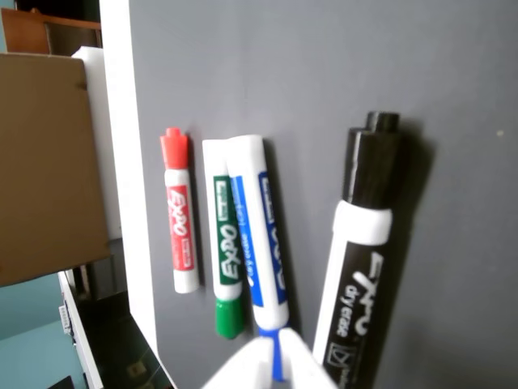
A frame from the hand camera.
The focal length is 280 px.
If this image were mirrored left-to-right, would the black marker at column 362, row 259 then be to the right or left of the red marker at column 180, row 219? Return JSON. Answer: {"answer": "left"}
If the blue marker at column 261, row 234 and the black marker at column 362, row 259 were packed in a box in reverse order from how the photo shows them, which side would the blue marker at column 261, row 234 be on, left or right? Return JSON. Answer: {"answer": "right"}
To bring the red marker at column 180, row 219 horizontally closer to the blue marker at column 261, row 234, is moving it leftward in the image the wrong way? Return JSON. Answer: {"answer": "yes"}
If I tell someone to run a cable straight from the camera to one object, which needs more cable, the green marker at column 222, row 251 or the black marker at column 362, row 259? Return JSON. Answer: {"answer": "the green marker"}
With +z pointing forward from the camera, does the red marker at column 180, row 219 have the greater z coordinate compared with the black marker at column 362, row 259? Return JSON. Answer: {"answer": "yes"}
